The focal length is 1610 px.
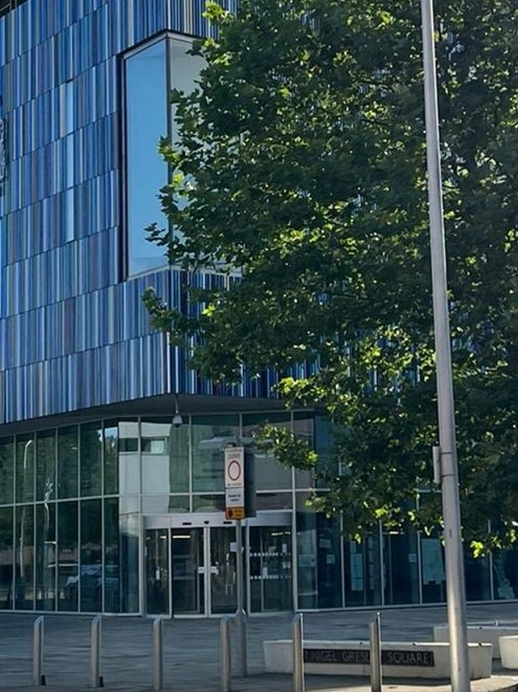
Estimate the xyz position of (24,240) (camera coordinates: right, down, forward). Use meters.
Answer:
(-6.57, -2.97, 45.13)

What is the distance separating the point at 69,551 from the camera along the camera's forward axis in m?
45.0

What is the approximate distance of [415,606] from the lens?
4355cm

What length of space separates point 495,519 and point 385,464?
1.62m

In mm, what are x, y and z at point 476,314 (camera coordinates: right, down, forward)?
(2536, -375, 18803)

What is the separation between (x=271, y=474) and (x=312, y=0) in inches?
901

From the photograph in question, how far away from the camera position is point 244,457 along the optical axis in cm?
2340

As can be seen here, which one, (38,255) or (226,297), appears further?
(38,255)

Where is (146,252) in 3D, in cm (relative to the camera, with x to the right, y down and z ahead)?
(-275, -229, 3924)

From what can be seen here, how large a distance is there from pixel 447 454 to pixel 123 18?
27.5 meters

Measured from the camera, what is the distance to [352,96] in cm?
2005

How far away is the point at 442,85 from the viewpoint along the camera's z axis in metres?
19.5

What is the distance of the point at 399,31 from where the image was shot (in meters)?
19.3

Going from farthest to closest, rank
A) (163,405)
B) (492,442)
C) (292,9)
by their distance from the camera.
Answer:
(163,405) > (292,9) > (492,442)

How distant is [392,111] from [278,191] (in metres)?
1.70

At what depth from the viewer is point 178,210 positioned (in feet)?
69.4

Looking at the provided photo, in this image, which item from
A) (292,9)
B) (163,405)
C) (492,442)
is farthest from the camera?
(163,405)

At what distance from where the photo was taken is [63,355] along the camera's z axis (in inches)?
1672

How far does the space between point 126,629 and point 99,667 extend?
13415 mm

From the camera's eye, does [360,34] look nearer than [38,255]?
Yes

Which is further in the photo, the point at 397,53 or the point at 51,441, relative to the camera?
the point at 51,441

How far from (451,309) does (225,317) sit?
289 centimetres

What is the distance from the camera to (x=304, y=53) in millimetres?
20197
